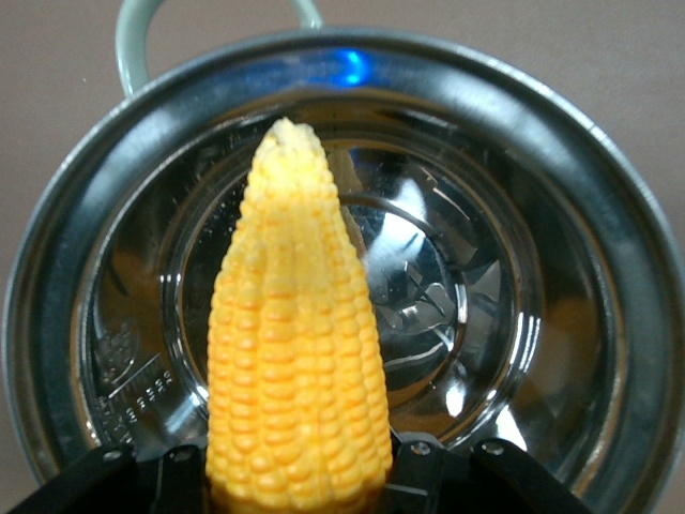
**Question:** Give the distance from the end effector fingertips to the corn at <301, 428>.
**Answer:** 2.6 inches

